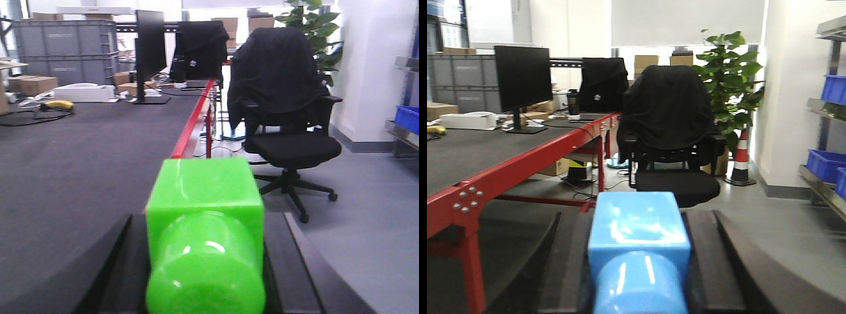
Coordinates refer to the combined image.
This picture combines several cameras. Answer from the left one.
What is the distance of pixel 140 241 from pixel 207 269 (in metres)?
0.03

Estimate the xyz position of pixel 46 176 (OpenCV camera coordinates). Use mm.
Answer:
(-392, 86, 819)

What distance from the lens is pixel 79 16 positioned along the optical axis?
2142 mm

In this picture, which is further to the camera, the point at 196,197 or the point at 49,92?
the point at 49,92

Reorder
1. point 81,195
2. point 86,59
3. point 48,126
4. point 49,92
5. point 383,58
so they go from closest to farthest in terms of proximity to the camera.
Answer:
point 81,195, point 48,126, point 49,92, point 86,59, point 383,58

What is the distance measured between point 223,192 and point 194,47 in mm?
2230

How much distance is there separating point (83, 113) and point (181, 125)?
504 mm

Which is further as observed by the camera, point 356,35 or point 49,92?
point 356,35

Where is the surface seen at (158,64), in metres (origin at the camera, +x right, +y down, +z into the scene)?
(-0.224, -0.396, 1.648)

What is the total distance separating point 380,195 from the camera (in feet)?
6.83

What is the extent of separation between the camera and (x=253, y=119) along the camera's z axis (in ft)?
6.70

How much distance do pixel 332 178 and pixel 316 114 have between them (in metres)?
0.55

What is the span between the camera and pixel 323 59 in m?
2.97

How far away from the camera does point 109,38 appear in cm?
211.5

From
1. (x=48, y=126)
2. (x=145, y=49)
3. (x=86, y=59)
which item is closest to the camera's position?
(x=48, y=126)

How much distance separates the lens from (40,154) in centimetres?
97.0

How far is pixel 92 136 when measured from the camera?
1.13 meters

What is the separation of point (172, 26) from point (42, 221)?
1856 mm

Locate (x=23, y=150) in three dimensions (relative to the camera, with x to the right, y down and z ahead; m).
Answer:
(-0.553, 0.027, 1.009)

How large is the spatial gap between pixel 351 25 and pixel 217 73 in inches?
51.00

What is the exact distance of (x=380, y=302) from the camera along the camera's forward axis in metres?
1.30

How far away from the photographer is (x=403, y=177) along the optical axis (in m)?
2.31

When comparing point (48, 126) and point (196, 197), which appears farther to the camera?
point (48, 126)
